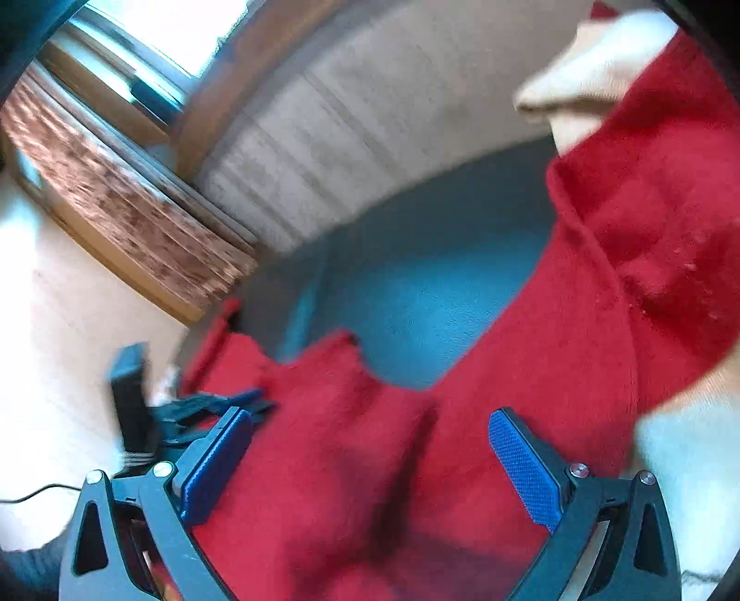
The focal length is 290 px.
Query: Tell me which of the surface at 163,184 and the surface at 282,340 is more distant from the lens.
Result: The surface at 163,184 is the more distant one.
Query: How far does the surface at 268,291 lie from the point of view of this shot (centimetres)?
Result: Around 50.5 centimetres.
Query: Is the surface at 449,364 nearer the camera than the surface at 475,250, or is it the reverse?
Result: The surface at 449,364 is nearer the lens.
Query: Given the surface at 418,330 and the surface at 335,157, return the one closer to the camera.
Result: The surface at 418,330 is closest.
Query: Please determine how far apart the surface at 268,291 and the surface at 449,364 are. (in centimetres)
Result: About 40.7 centimetres.
